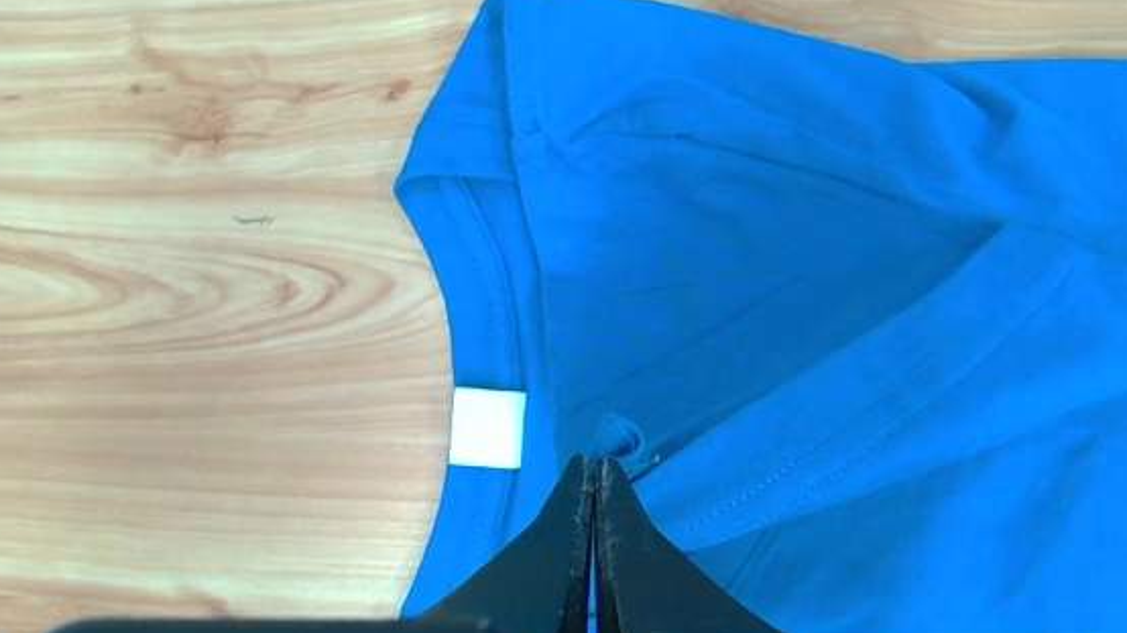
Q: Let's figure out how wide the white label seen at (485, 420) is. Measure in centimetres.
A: 2.3 centimetres
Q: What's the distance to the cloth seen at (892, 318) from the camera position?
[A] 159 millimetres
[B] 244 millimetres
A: B
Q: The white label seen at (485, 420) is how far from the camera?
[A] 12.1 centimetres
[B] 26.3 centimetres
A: B
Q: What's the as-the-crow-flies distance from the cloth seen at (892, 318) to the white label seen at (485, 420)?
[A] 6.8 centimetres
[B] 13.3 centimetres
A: B
